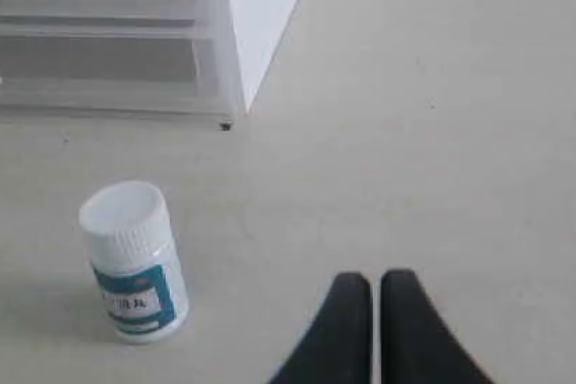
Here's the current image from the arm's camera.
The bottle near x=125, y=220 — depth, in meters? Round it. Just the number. 0.30
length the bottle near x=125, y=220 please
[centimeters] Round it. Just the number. 8
